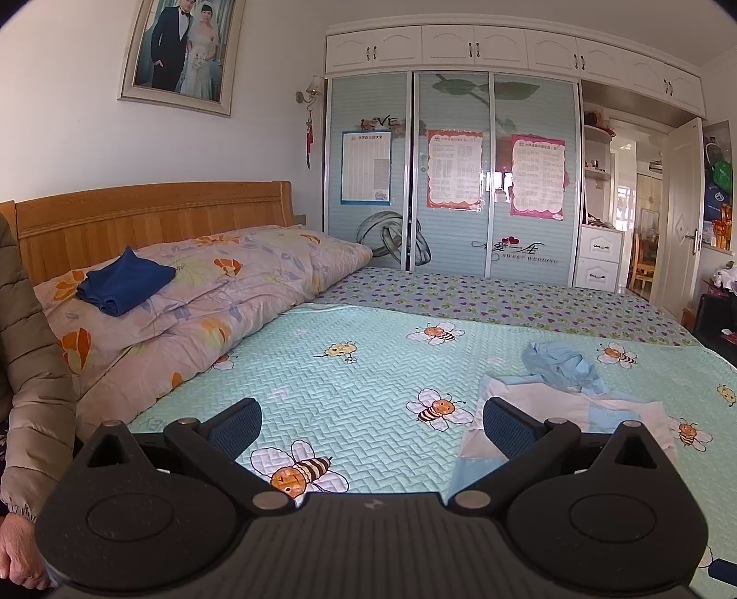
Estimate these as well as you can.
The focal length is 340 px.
(1) The spot at pixel (298, 260) or the bedspread at pixel (349, 378): which one is nearer the camera?
Solution: the bedspread at pixel (349, 378)
(2) Find the depth of the flowered duvet roll at pixel (207, 295).
Solution: around 91.6 cm
(3) The wooden headboard at pixel (138, 221) and the spot at pixel (535, 129): distance?
Solution: around 262.7 cm
(4) How far would I have to move to get from the spot at pixel (142, 309) to the spot at pixel (496, 333) in a straight line?
Solution: around 103.1 cm
(5) Point to a folded dark blue garment.
Solution: (124, 281)
(6) Under 74 cm from the camera, the spot at pixel (199, 220)? Return a boolean.
Solution: false
